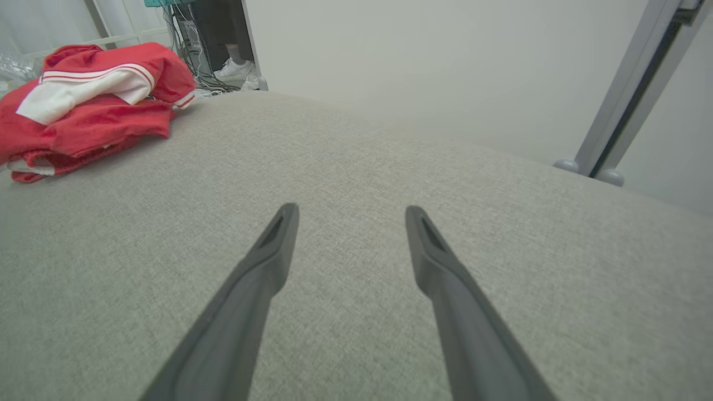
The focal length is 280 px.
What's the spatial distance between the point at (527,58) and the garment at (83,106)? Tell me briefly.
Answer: roughly 63.2 cm
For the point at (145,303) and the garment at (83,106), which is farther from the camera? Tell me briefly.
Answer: Farther: the garment at (83,106)
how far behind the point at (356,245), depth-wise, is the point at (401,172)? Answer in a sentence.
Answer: The point at (401,172) is farther by 7.1 cm.
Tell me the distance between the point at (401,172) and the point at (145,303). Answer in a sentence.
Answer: I get 20.6 cm.
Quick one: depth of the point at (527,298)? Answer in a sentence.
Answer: The camera is 14.4 cm from the point at (527,298).
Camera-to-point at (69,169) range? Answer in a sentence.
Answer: It's roughly 27.4 cm from the lens.
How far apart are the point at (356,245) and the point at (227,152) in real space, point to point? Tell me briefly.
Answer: About 19.6 cm.
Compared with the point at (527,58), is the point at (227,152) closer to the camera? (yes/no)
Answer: yes
